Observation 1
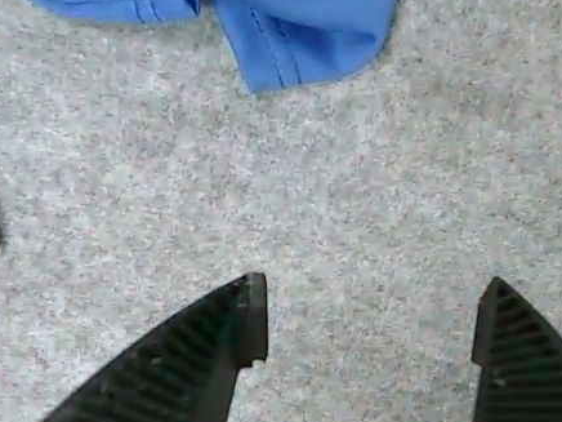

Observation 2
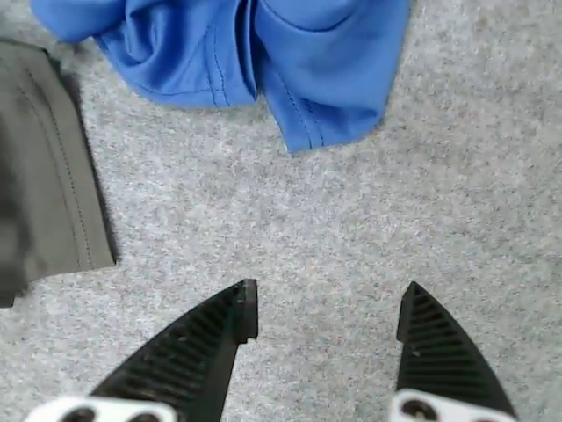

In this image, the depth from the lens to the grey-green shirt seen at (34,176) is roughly 0.195 m.
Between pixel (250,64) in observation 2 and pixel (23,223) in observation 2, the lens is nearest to pixel (250,64) in observation 2.
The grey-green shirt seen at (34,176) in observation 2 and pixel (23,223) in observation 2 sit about 0.027 m from each other.
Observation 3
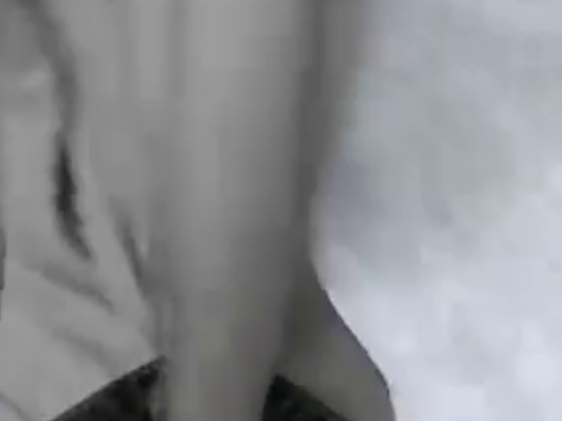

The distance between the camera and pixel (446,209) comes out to 0.184 m.
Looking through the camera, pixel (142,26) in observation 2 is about 0.163 m away.
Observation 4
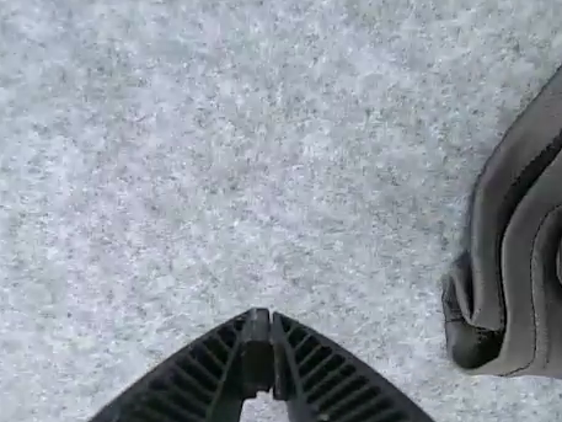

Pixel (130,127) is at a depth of 0.168 m.
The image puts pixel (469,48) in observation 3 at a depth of 0.169 m.
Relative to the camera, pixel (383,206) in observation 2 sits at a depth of 0.201 m.
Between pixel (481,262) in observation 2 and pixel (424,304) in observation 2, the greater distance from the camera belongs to pixel (481,262) in observation 2.
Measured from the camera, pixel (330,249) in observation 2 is 0.210 m away.
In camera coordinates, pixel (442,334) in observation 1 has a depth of 0.231 m.
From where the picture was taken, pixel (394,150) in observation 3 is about 0.178 m away.
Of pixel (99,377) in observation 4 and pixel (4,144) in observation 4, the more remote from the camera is pixel (99,377) in observation 4.
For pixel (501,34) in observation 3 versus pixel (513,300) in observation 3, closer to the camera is pixel (501,34) in observation 3.
